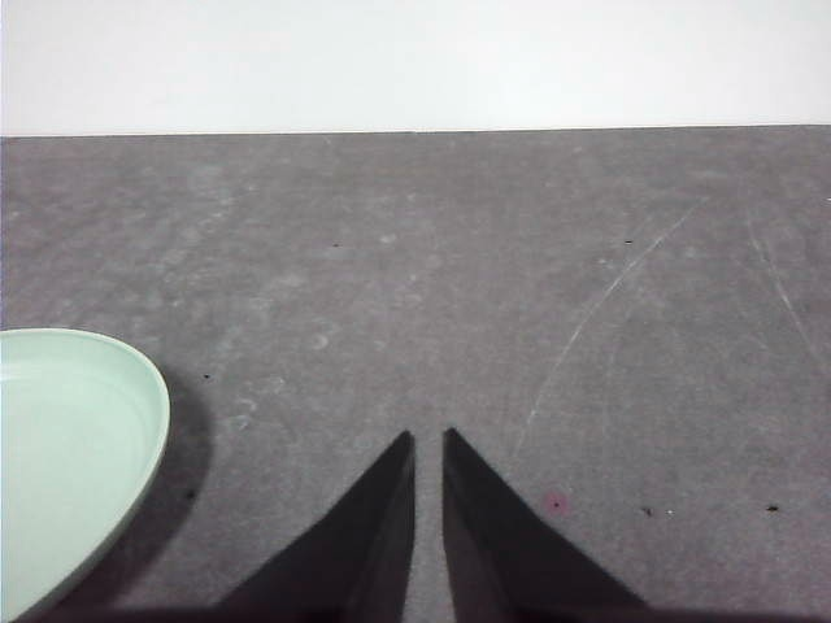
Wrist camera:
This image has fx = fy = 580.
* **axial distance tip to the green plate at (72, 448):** 13.8 cm
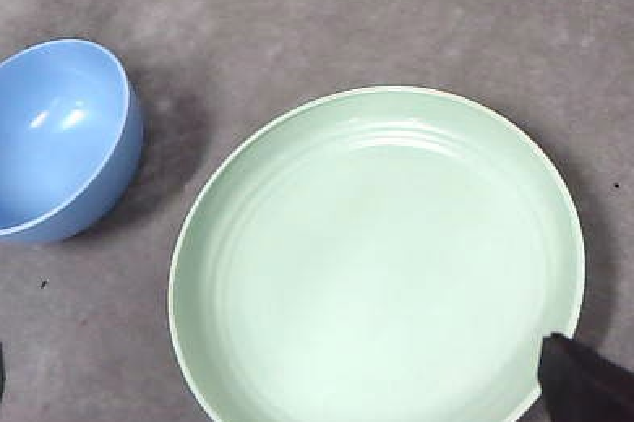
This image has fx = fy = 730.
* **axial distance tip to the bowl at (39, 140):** 36.5 cm
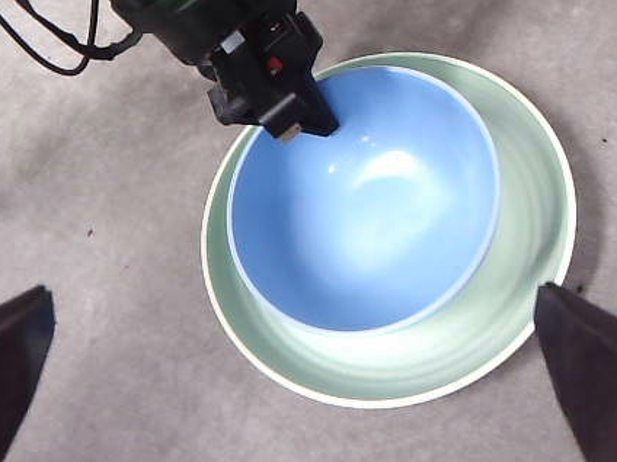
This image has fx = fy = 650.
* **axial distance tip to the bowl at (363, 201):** 23.6 cm
